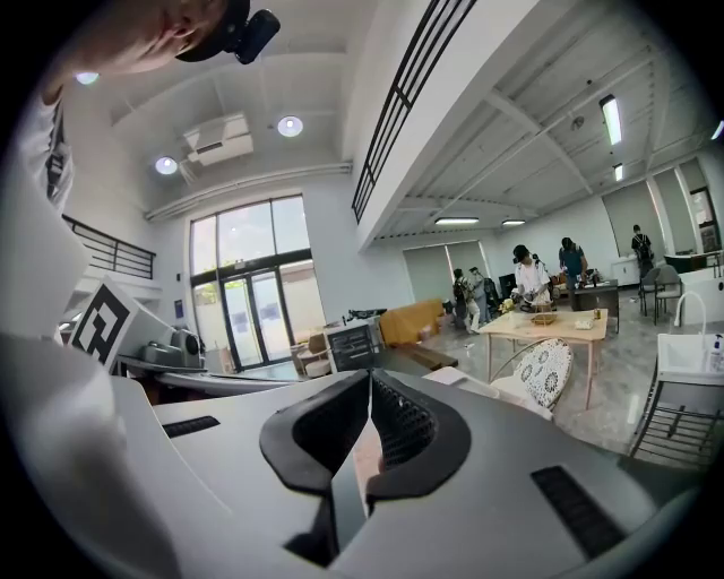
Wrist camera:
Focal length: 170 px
Prompt: Please determine how far apart the spot at (218, 255) and the spot at (333, 245) are. (in m) Reply in plain English.
Response: About 3.03m apart.

Prompt: Which is the closer of the two, the spot at (321, 253) or the spot at (386, 136)? Reply in plain English.
Response: The spot at (386, 136) sits closer.

Prompt: Camera-to-spot at (336, 140) range (m)? Reply in plain English.
Response: I'd say 3.41m.

Prompt: How far into the scene is the spot at (303, 259), counting from the camera (m)? Reply in plain English.
Response: Looks like 4.05m.

Prompt: the depth at the spot at (333, 245) (m)? Reply in plain English.
Response: Roughly 3.99m from the viewpoint.

Prompt: What's the camera depth reading for the spot at (268, 201) (m)? Reply in plain English.
Response: Roughly 3.94m from the viewpoint.

Prompt: What's the spatial distance between the spot at (386, 136) and the spot at (336, 140) (m)? Reply in plain English.
Response: 2.39m

